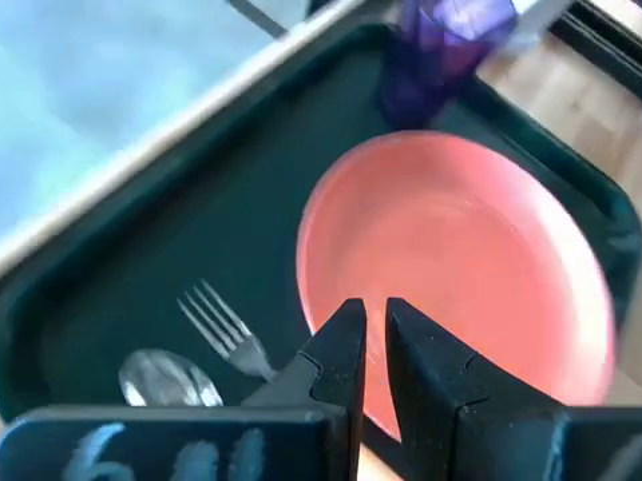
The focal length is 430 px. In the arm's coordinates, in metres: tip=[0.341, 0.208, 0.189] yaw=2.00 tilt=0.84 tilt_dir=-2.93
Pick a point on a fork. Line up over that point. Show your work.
Fork: at (228, 334)
Where the gripper would land: (286, 407)
Gap right in the image ≈ -0.042 m
Gap up in the image ≈ 0.045 m
Image right, in the arm's axes = (cos(yaw), sin(yaw)) = (cos(2.00), sin(2.00)) = (-0.416, 0.909)
Image up, in the arm's axes = (-sin(yaw), cos(yaw)) = (-0.909, -0.416)
Move = gap right × image right + gap up × image up = -0.042 × (-0.416, 0.909) + 0.045 × (-0.909, -0.416) = (-0.023, -0.057) m
Goal = tip + move = (0.341, 0.208) + (-0.023, -0.057) = (0.318, 0.151) m
Distance to move = √((-0.023)² + (-0.057)²) = 0.061 m
Lined up before the move (within 0.02 m)? 0.061 ≥ 0.02, so no
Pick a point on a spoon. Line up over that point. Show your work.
Spoon: at (163, 381)
Where the gripper would land: (286, 407)
Gap right in the image ≈ -0.076 m
Gap up in the image ≈ 0.010 m
Image right, in the arm's axes = (cos(yaw), sin(yaw)) = (cos(2.00), sin(2.00)) = (-0.416, 0.909)
Image up, in the arm's axes = (-sin(yaw), cos(yaw)) = (-0.909, -0.416)
Move = gap right × image right + gap up × image up = -0.076 × (-0.416, 0.909) + 0.010 × (-0.909, -0.416) = (0.023, -0.073) m
Goal = tip + move = (0.341, 0.208) + (0.023, -0.073) = (0.364, 0.135) m
Distance to move = √(0.023² + (-0.073)²) = 0.077 m
Lined up before the move (within 0.02 m)? 0.077 ≥ 0.02, so no
